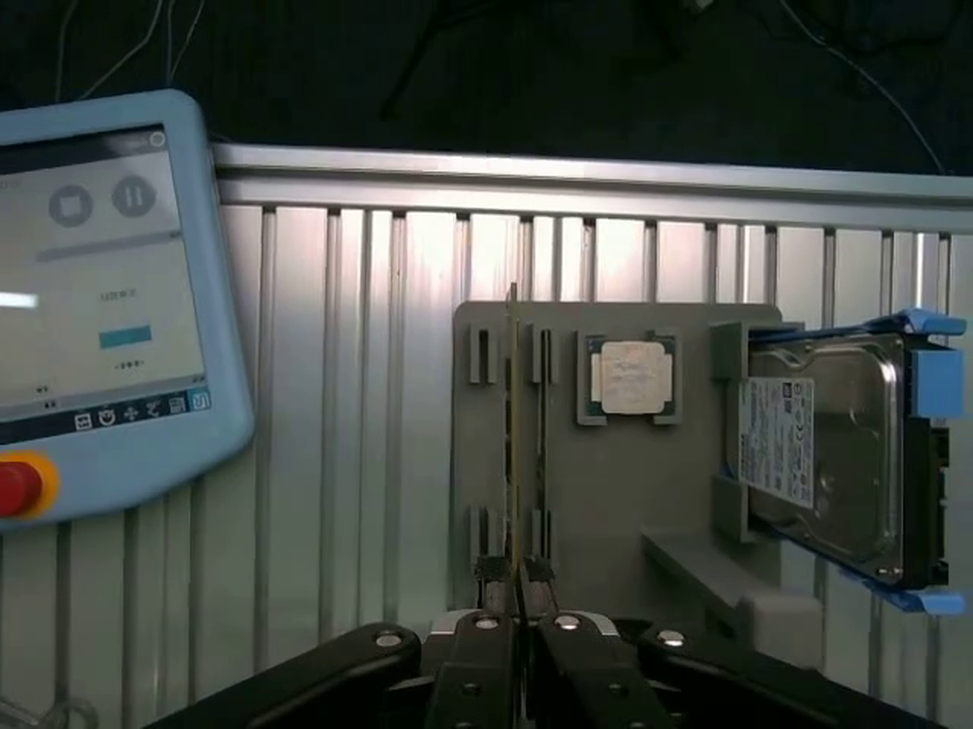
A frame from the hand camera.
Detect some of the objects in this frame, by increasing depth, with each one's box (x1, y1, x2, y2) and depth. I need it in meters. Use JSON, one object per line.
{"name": "silver hard drive", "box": [731, 333, 946, 586], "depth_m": 0.249}
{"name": "blue tablet controller", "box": [0, 91, 254, 532], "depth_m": 0.330}

